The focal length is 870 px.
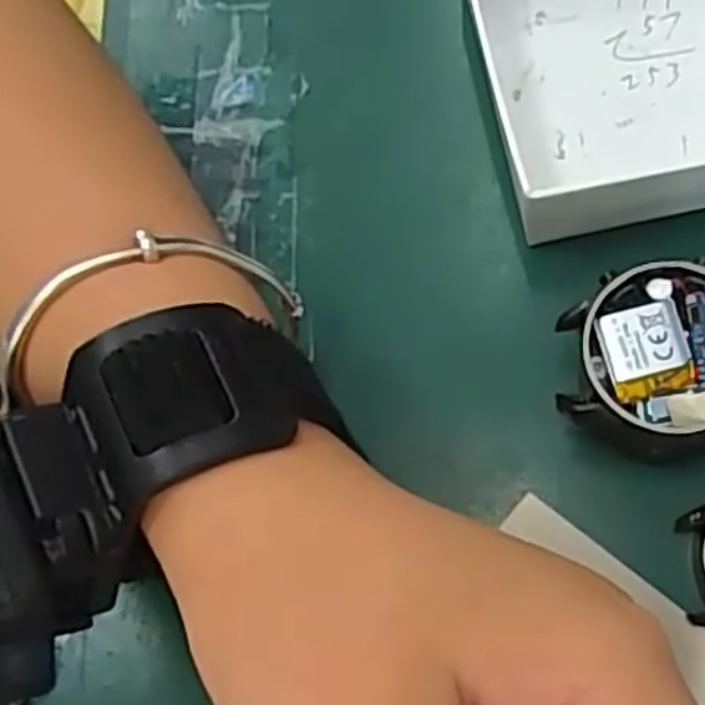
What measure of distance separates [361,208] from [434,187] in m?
0.022

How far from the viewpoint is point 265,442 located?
16.8 centimetres

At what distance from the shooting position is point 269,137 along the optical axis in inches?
11.03

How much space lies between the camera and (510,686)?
13.7 centimetres

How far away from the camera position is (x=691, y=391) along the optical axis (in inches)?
7.94

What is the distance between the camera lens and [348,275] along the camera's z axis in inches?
10.21

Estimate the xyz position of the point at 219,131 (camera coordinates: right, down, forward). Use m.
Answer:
(-0.035, -0.063, 0.285)

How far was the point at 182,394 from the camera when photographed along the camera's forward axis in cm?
17.0

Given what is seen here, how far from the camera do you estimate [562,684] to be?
5.35 inches

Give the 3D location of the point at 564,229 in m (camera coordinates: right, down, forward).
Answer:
(0.061, -0.034, 0.243)

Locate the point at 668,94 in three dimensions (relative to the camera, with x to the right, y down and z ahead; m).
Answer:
(0.096, -0.078, 0.260)

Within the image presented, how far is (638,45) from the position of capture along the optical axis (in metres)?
0.267

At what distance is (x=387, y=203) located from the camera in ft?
0.867
